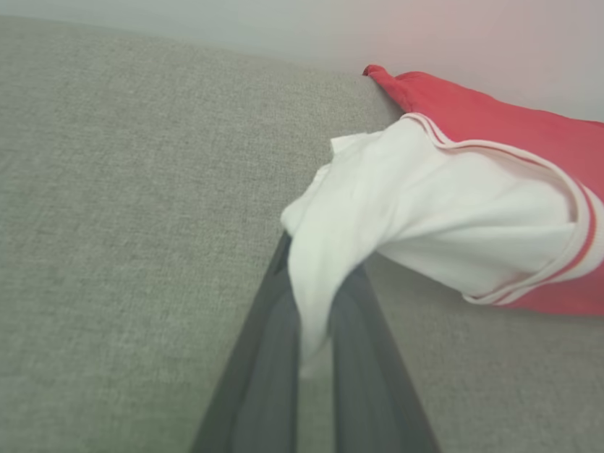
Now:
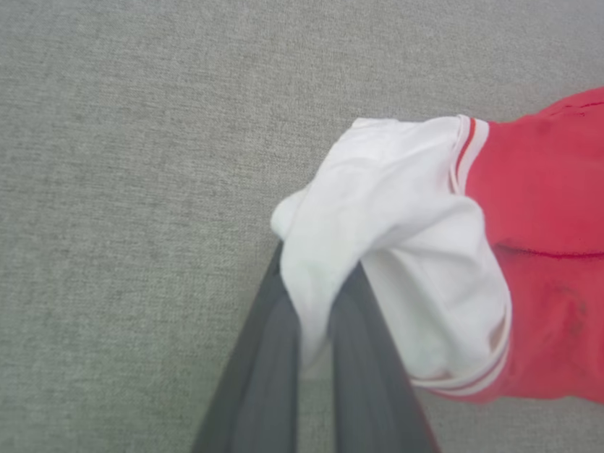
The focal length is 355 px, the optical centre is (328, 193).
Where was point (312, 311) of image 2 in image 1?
moved
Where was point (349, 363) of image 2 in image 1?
on the gripper
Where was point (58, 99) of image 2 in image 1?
out of view
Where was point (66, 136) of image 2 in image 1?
out of view
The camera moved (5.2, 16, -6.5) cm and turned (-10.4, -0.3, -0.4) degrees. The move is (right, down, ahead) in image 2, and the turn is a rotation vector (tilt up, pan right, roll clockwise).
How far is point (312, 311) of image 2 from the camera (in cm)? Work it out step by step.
Match in image 1: it moved, so can't triangulate
Depth ≈ 7.2 cm
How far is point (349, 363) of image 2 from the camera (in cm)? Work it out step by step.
Match in image 1: it moves with the camera, so can't triangulate
Depth ≈ 6.1 cm
